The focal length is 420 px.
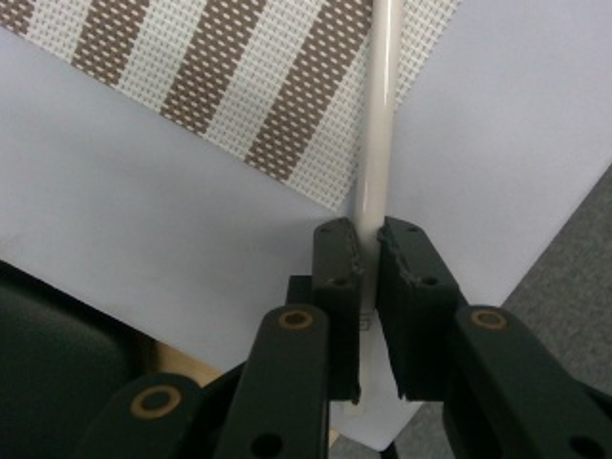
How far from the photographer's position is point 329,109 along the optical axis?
98 millimetres

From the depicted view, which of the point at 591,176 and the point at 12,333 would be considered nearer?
the point at 591,176

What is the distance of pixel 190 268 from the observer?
11.4 cm

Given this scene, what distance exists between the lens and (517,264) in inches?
4.22

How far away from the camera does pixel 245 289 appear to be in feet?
0.377

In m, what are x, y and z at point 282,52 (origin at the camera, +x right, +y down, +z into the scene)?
(-0.005, -0.040, 0.095)

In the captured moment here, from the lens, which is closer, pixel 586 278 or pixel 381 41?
pixel 381 41

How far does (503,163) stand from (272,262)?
64 mm

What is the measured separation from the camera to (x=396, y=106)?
0.097 m

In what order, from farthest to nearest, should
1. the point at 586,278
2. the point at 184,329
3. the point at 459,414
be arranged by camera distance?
the point at 586,278 → the point at 184,329 → the point at 459,414

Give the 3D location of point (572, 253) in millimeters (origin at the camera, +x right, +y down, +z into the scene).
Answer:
(516, 46, 773)

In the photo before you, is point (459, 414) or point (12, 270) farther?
point (12, 270)

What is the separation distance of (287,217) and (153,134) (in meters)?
0.038

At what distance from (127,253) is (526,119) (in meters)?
0.107

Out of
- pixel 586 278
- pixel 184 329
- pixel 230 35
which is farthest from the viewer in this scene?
pixel 586 278

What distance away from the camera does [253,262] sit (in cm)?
11.2

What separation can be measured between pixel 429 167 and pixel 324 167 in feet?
0.085

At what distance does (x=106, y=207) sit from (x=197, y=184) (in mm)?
25

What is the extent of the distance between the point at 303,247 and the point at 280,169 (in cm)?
2.1

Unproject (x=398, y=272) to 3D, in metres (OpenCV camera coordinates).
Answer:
(0.017, 0.008, 0.076)

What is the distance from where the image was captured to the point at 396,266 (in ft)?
0.253

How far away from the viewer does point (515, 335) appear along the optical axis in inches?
2.47

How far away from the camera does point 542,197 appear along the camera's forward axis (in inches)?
4.00
